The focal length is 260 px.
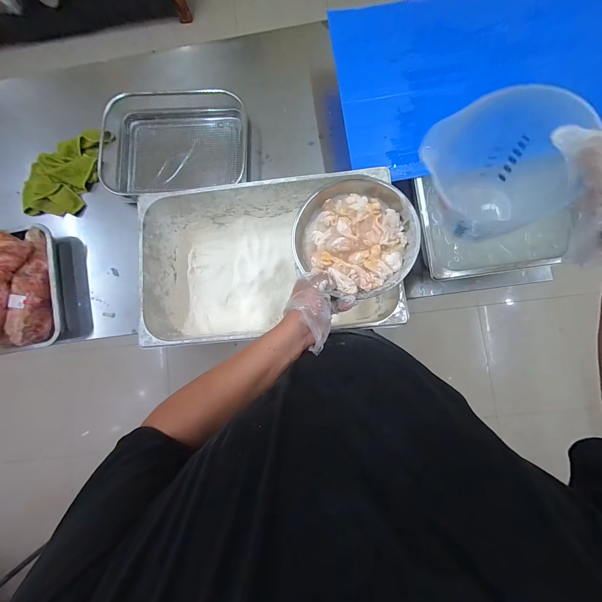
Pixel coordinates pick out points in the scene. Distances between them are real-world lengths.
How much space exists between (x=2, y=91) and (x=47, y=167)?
1.270ft

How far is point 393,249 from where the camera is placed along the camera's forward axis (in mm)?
405

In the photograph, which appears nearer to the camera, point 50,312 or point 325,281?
point 325,281

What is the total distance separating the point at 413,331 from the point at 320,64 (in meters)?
1.371

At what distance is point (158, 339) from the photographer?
20.12 inches

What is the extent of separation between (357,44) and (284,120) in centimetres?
22.5

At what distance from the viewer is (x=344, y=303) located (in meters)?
0.374

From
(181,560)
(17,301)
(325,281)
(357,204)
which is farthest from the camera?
(17,301)

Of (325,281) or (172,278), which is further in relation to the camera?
(172,278)

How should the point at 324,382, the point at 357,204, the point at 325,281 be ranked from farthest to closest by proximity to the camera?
1. the point at 357,204
2. the point at 325,281
3. the point at 324,382

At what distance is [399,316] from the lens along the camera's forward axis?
478mm

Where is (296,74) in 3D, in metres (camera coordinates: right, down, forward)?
(-0.013, -0.609, 0.692)

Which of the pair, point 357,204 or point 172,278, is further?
point 172,278

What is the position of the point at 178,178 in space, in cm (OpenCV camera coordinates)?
(-34.2, -34.3, 72.2)

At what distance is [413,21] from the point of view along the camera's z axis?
594mm

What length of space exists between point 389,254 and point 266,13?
222.5cm

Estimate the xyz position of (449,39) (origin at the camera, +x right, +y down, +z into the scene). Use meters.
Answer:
(0.342, -0.605, 0.595)

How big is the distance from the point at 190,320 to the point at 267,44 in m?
0.754

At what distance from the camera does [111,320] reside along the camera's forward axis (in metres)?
0.687

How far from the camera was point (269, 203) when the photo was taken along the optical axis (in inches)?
23.59

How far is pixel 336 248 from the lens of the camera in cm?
41.1

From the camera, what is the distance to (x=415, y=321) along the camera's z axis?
5.128 ft

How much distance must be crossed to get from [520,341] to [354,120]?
1365 mm
